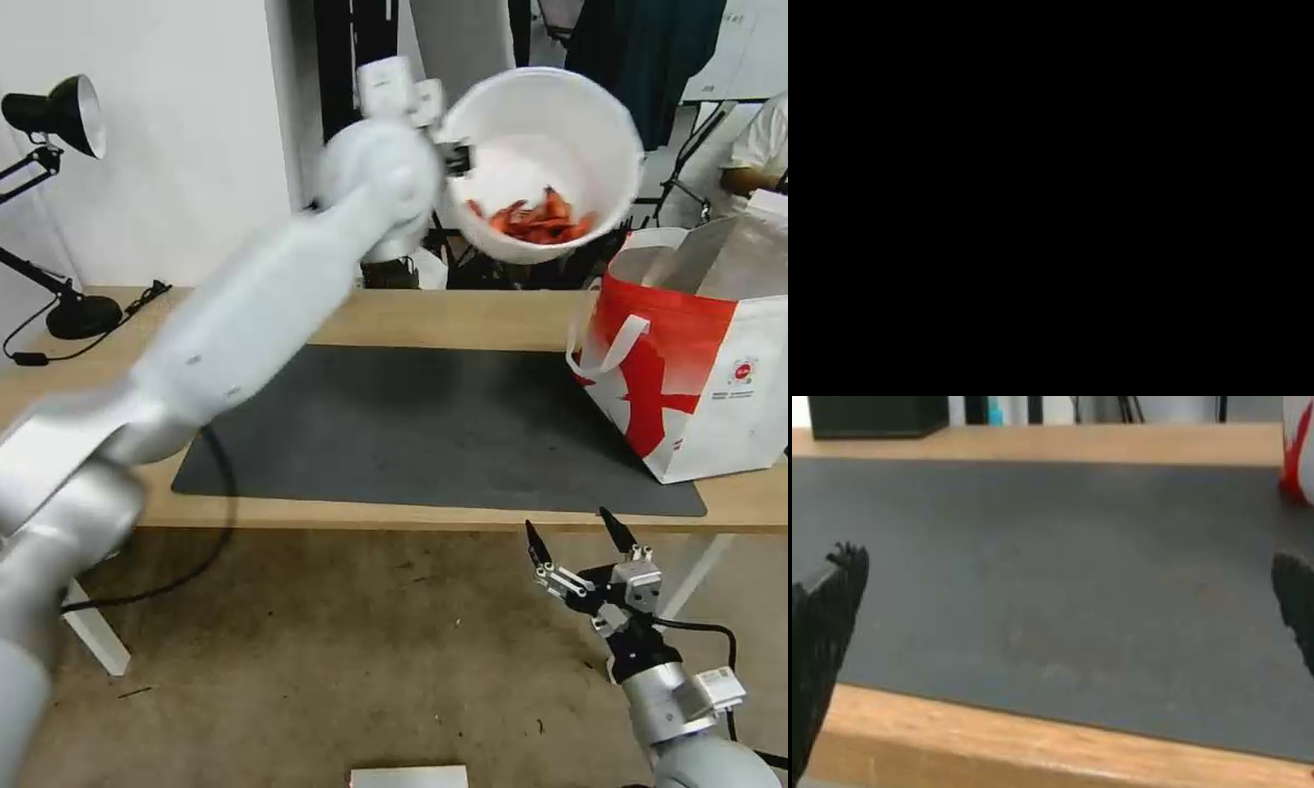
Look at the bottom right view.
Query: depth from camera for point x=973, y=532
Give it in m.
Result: about 0.423 m
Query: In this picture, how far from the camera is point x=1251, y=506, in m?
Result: about 0.444 m
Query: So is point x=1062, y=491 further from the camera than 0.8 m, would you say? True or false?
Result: false
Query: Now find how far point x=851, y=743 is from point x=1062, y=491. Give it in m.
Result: about 0.315 m
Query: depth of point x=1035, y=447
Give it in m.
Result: about 0.686 m
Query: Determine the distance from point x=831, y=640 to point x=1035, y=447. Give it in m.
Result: about 0.601 m
